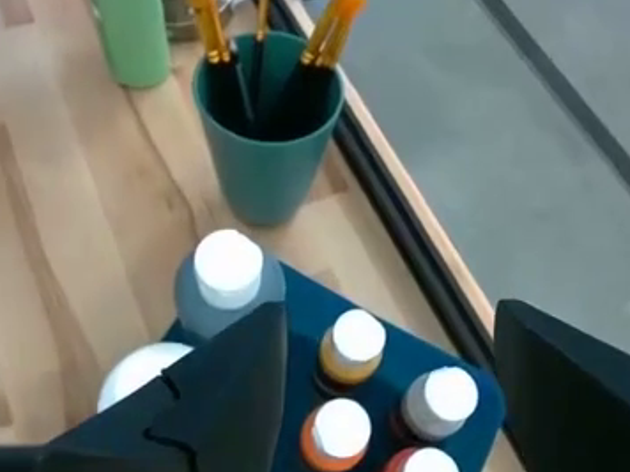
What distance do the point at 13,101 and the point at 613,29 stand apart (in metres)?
1.952

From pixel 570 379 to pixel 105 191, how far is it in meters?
0.402

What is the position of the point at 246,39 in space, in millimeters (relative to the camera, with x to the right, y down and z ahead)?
(-40, -118, 350)

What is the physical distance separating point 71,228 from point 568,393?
394mm

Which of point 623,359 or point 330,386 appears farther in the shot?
point 330,386

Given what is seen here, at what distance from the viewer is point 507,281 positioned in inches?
54.50

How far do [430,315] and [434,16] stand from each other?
159.1cm

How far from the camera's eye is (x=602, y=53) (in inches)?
70.60

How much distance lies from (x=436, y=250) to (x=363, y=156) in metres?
0.095

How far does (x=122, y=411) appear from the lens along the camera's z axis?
6.7cm

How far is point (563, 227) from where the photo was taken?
4.838 ft

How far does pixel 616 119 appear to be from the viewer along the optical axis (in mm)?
1669

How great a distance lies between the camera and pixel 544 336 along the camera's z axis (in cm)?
8.7

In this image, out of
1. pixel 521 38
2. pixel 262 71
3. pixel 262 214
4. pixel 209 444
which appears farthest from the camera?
pixel 521 38

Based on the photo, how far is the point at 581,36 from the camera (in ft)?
5.979

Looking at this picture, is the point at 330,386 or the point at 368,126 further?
the point at 368,126

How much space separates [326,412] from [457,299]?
161 mm

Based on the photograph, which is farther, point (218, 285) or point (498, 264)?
point (498, 264)

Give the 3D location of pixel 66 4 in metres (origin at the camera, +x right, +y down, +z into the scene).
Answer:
(-0.215, -0.202, 0.513)

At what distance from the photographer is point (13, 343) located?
373mm

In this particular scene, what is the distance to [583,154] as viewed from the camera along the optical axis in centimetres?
159.3

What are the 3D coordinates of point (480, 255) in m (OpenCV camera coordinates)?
(0.411, 0.048, 1.412)

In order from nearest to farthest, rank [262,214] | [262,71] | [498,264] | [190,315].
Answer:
[190,315]
[262,71]
[262,214]
[498,264]
